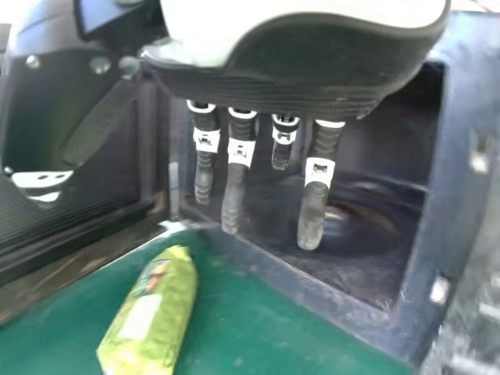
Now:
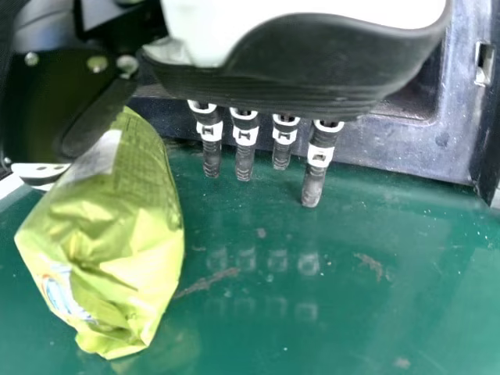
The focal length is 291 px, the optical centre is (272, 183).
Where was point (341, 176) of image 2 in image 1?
[317, 331]
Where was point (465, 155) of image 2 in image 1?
[412, 347]
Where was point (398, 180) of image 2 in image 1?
[358, 346]
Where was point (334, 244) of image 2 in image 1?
out of view
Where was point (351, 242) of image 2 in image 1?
out of view
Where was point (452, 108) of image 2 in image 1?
[405, 313]
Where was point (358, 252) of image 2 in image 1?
out of view
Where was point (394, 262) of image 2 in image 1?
out of view
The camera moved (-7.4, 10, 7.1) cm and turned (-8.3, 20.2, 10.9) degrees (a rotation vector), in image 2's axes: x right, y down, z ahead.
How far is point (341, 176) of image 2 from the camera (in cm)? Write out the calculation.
In image 1: (317, 331)
Lens distortion: too large to triangulate
Depth: about 19.0 cm
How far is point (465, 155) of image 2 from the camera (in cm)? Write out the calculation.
In image 1: (412, 347)
Lens distortion: too large to triangulate
Depth: about 16.8 cm
